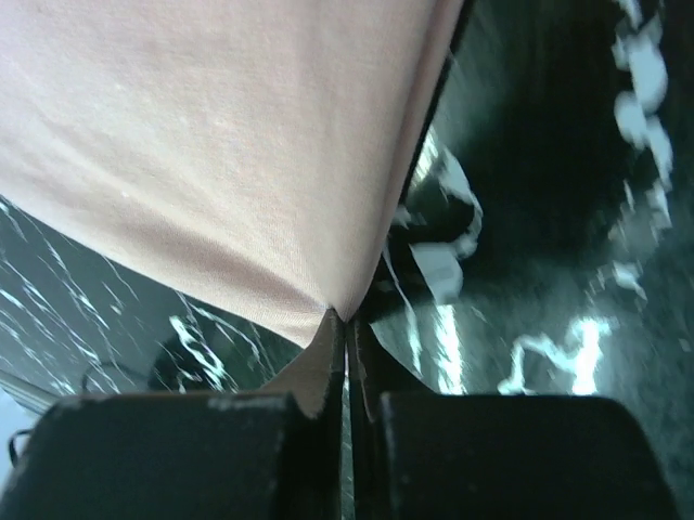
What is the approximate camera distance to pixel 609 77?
7.7cm

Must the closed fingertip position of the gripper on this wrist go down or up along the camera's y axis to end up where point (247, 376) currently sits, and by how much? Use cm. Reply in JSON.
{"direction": "down", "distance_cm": 4.0}

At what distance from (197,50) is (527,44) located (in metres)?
0.079

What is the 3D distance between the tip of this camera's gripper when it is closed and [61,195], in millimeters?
125

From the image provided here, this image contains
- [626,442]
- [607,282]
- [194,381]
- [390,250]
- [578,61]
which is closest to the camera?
[626,442]

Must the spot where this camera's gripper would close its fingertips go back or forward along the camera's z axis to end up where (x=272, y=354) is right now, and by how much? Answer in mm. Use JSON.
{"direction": "forward", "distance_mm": 48}

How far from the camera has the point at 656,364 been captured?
4.27 inches

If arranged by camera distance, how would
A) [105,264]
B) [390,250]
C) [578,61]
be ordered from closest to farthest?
[578,61] → [390,250] → [105,264]

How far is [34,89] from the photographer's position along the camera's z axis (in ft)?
0.460

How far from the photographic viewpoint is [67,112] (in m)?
0.140

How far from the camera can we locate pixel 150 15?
107 millimetres

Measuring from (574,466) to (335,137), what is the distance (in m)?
0.090

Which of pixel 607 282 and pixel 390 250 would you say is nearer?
pixel 607 282

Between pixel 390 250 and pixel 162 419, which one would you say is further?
pixel 390 250

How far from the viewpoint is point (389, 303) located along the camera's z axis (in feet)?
0.458

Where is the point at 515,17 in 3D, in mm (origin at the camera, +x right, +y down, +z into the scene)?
(30, -46, 78)

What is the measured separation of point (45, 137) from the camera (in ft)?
0.499

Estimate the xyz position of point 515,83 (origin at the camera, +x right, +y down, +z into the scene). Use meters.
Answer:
(0.033, -0.036, 0.085)

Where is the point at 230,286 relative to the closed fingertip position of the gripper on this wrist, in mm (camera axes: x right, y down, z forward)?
(-44, -11, 11)

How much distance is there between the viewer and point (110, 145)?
14.2 centimetres

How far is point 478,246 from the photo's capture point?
0.365 ft

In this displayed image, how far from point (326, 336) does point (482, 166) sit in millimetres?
60

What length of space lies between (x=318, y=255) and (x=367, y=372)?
0.050m

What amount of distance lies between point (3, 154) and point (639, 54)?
20.9cm

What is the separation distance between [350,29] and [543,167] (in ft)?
0.166

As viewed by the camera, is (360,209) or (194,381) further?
(194,381)

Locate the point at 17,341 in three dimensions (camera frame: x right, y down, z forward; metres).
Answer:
(-0.333, 0.077, 0.419)
